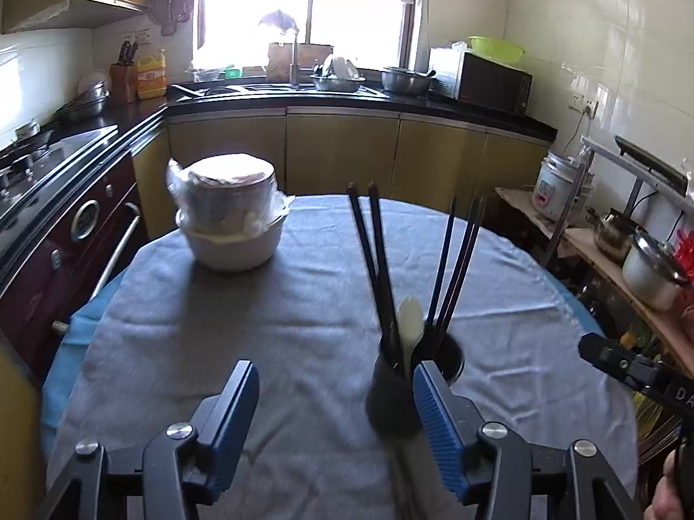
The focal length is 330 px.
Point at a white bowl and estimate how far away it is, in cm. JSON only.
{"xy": [231, 256], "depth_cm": 46.7}
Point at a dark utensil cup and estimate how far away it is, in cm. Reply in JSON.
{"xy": [392, 412], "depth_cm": 29.7}
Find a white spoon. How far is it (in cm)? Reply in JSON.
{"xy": [409, 316], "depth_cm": 30.7}
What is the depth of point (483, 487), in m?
0.06
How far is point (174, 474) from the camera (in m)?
0.06
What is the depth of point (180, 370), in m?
0.36
